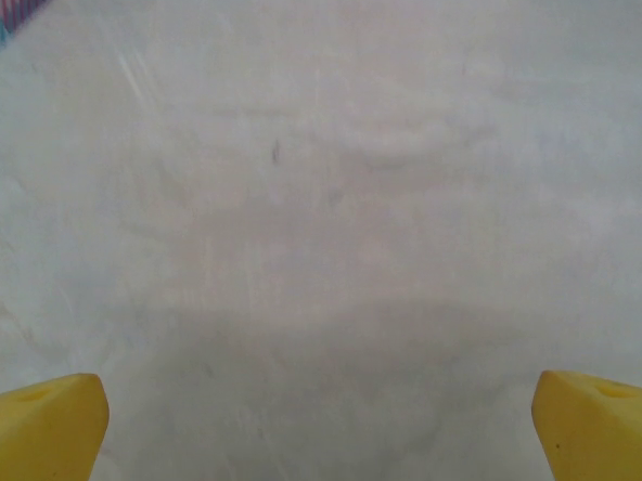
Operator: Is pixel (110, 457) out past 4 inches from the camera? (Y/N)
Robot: Y
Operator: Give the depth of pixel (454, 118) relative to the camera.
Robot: 8 inches
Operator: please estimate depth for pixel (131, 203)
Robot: 8 inches
